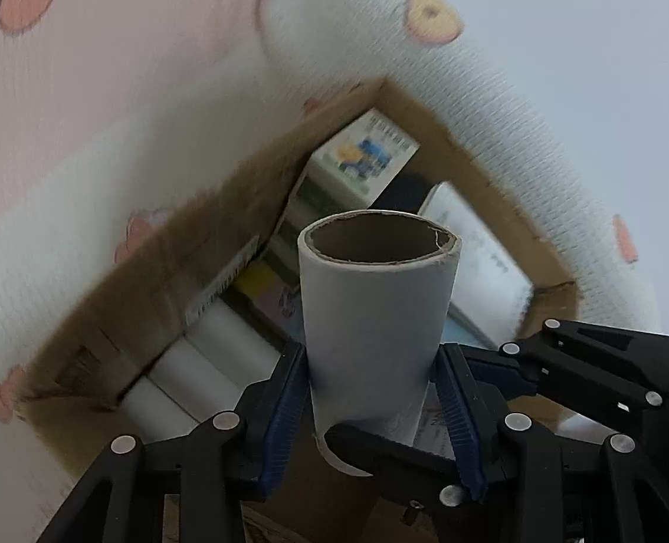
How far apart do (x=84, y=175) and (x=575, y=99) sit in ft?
1.50

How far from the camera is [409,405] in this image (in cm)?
11.2

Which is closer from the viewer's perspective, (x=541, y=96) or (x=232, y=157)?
(x=541, y=96)

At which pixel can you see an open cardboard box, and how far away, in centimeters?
(428, 119), 24.8 centimeters

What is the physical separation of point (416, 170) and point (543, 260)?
0.13 meters

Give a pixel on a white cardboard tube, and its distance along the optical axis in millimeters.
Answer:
[378,303], 93 millimeters

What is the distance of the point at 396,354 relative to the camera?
100mm

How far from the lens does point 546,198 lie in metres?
0.27

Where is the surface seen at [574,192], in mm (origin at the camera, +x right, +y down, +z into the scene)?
(207, -69, 259)

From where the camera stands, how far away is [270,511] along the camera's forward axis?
0.24 m

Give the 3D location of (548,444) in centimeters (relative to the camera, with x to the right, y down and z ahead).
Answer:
(4.5, 3.9, 6.2)

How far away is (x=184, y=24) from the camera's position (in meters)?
0.30

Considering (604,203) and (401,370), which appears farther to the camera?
(604,203)

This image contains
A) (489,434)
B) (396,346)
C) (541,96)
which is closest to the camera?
(489,434)

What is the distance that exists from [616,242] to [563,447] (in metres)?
0.29

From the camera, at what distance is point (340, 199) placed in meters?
0.21

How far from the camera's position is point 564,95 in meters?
0.25

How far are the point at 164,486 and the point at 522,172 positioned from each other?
308 mm

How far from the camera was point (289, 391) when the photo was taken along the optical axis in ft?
0.32
